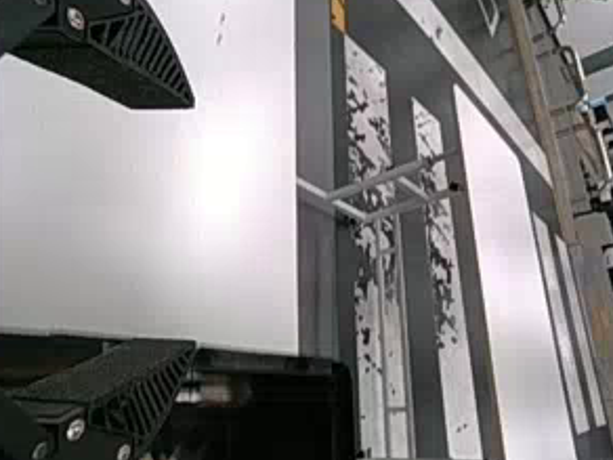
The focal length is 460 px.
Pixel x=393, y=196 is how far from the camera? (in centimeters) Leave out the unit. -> 243.8
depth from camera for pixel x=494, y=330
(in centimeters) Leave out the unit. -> 106.2
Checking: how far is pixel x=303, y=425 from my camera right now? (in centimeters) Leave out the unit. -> 39.6
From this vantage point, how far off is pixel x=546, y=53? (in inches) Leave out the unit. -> 289.8
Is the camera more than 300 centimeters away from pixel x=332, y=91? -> nope
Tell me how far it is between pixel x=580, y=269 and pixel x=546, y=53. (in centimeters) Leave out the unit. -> 391.0
